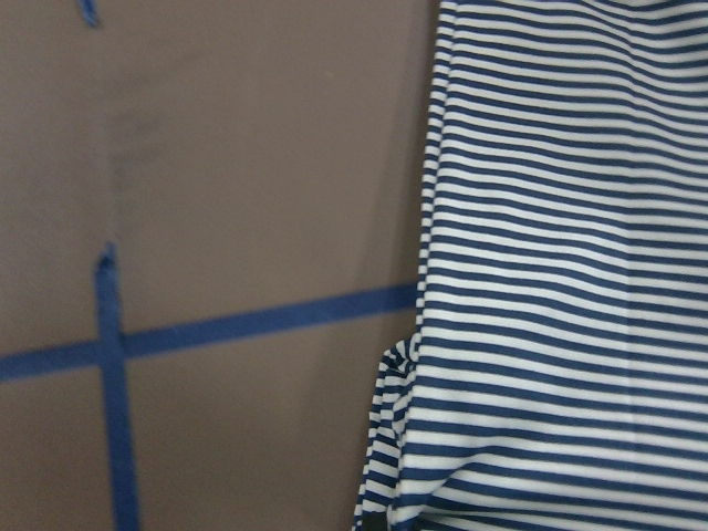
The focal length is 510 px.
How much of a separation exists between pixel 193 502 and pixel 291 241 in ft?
0.352

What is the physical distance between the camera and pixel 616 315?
0.671ft

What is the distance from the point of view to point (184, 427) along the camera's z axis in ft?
0.653

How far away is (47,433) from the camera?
19.9cm

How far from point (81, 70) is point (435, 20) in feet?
0.535

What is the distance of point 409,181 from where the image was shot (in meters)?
0.221

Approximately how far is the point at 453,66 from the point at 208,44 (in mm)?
112

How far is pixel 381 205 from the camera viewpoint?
219 mm

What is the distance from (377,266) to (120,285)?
0.348 feet

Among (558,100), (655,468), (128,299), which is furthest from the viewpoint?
(558,100)

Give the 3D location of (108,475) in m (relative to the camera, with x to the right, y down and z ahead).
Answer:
(-0.093, 0.079, 0.195)

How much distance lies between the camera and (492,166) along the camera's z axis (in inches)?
8.65

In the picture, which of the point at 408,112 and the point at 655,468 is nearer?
the point at 655,468

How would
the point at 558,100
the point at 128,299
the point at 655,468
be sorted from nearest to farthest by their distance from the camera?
the point at 655,468
the point at 128,299
the point at 558,100

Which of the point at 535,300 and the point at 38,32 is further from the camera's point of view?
the point at 38,32

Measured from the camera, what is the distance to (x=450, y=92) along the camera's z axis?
22.8 centimetres

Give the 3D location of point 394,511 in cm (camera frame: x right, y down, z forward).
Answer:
(1.3, 8.2, 17.3)

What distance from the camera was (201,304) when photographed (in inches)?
8.22

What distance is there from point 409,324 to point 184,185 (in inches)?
4.42

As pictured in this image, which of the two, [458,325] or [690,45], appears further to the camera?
[690,45]

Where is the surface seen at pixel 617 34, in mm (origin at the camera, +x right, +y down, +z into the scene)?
(122, -108, 237)

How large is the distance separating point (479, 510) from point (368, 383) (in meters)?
0.060

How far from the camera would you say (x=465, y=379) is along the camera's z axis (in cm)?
18.7
